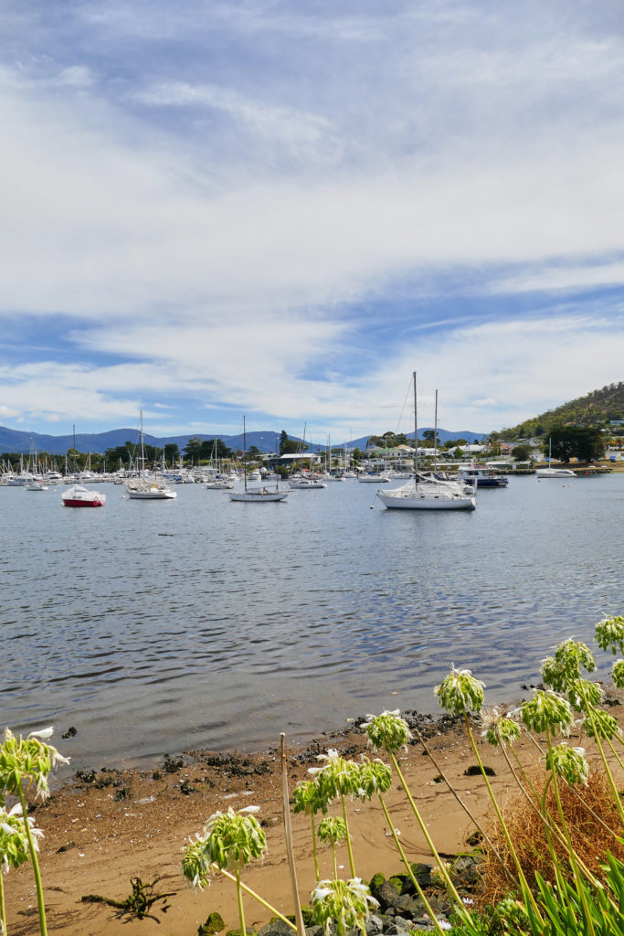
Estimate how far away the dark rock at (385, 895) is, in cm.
551.6
